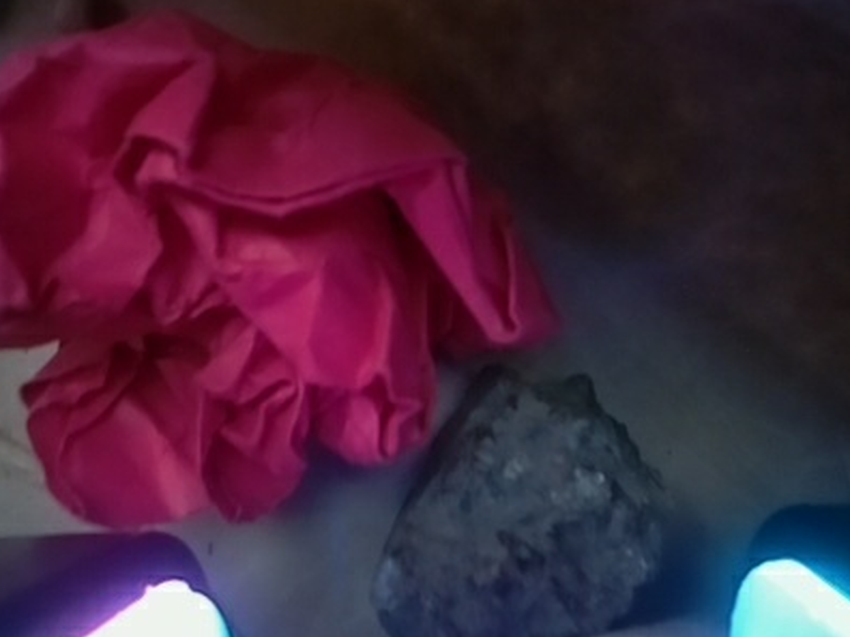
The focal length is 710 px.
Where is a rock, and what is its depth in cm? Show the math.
Pixel: (526, 537)
Edge pixels: (428, 464), (624, 614)
Size in pixels = sqrt((624 - 428)^2 + (614 - 464)^2) = 247 px
True size ≈ 3.0 cm
Depth = focal length * true size / size in pixels = 710 * 3.0 / 247 = 8.6 cm
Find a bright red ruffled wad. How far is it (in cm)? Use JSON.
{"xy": [245, 247], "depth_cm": 6.3}
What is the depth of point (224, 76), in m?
0.061
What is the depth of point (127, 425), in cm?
7.9
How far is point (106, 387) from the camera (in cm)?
7.8
